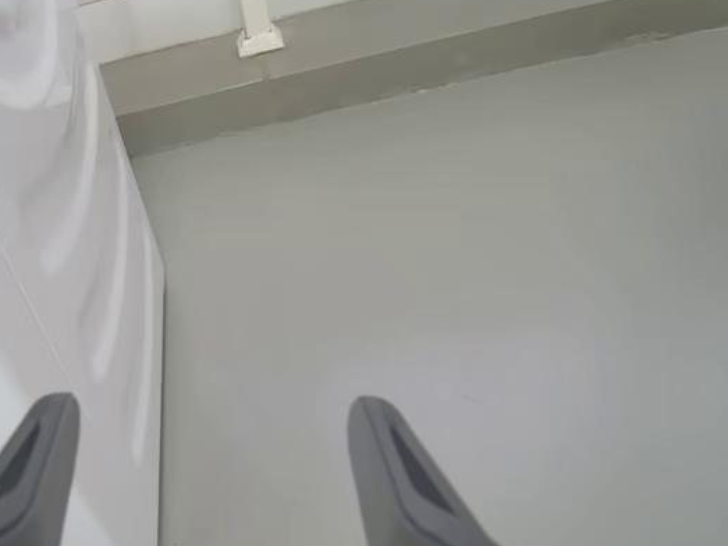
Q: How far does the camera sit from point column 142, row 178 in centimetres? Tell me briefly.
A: 102.1cm or so.
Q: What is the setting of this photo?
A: It is an area with a smooth, plain grey floor bordered by a low ledge.
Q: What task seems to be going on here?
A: No clear task can be seen, as the gripper is open and holding nothing.
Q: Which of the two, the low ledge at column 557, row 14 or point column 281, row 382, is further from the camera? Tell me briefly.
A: That's the low ledge at column 557, row 14.
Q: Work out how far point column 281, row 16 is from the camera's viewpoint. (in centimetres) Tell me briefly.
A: That's 122.6cm.
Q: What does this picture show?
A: Two grey gripper fingers are over a plain grey floor, with a glossy white surface on the left and a low grey ledge with a cream post at the top.
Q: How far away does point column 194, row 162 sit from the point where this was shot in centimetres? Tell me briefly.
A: 103.4cm or so.
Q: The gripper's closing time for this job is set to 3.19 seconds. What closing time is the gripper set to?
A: 3.19 seconds
